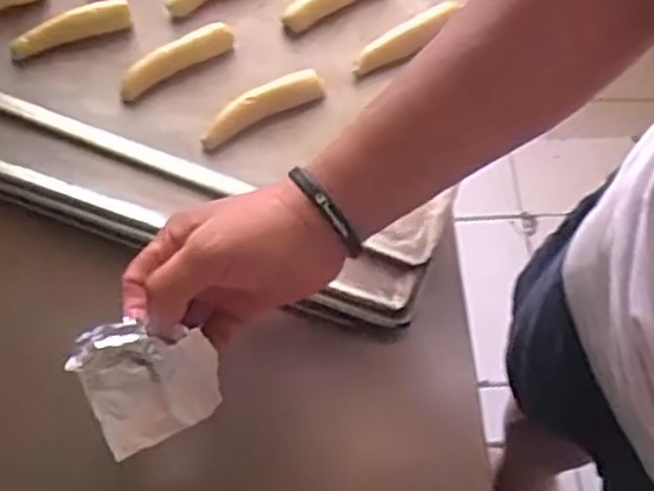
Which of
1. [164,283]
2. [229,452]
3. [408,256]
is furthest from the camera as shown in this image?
[229,452]

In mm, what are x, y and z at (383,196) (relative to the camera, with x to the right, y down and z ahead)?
(30, -28, 438)

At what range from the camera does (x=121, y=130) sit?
556 millimetres

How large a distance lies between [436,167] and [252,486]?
0.300 meters

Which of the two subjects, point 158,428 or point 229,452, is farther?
point 229,452

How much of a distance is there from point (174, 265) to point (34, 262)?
0.190 metres

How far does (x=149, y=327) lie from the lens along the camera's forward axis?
0.428 m

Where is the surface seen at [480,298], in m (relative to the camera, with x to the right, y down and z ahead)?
(0.276, 0.093, 1.473)

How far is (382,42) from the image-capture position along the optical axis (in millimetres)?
574

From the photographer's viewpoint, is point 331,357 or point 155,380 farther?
point 331,357

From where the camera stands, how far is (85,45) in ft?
1.890

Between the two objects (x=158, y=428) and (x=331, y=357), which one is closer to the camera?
(x=158, y=428)

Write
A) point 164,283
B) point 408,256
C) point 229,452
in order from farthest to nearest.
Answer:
1. point 229,452
2. point 408,256
3. point 164,283

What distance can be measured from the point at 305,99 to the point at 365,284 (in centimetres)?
14.4

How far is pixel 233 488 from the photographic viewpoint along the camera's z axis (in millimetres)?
594

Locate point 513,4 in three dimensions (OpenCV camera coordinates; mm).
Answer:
(96, -125, 402)

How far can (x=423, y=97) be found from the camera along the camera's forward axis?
1.360 ft

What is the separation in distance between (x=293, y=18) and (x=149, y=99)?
127 mm

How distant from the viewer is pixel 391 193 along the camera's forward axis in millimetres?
439

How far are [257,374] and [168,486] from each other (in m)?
0.099

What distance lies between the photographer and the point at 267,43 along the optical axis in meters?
0.591

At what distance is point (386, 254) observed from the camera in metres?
0.517

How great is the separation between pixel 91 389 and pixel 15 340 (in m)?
0.140
